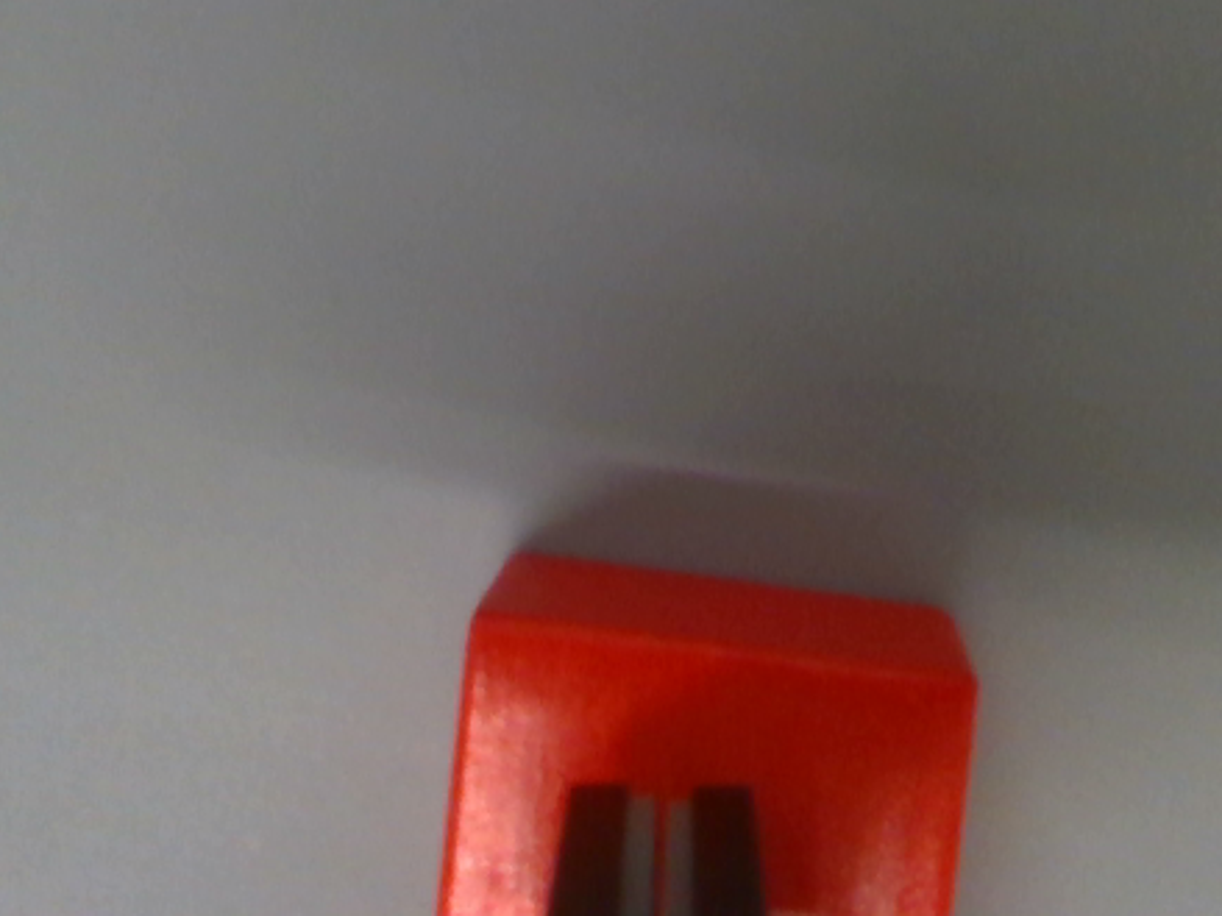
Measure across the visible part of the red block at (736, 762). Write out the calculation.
Physical size ≈ 4.3 cm
Edge pixels: (460, 731), (964, 788)
Apparent size = √((964 - 460)² + (788 - 731)²) = 507 px
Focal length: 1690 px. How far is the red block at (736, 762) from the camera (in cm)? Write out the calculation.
Distance from the camera = focal length · physical size / apparent size = 1690 · 4.3 / 507 = 14.3 cm
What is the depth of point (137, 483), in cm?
16.9
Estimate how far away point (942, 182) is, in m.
0.161
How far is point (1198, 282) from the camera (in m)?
0.161
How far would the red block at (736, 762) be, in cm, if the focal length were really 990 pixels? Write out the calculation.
Distance from the camera = focal length · physical size / apparent size = 990 · 4.3 / 507 = 8.4 cm
